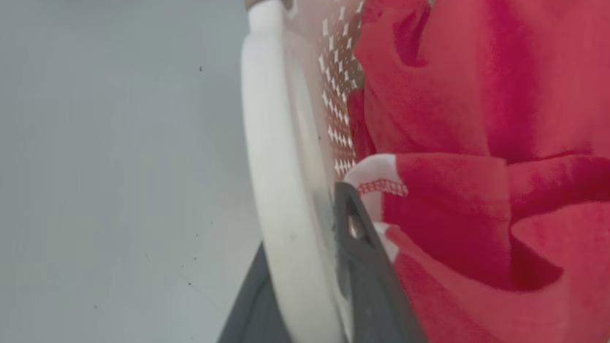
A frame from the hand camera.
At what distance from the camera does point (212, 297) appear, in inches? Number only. 9.4
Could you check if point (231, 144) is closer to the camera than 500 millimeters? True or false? true
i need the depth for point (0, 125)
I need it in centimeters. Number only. 25.0
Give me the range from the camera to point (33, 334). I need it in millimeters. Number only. 260
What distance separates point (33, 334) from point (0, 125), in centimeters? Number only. 14.8
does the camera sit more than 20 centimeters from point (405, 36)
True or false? false
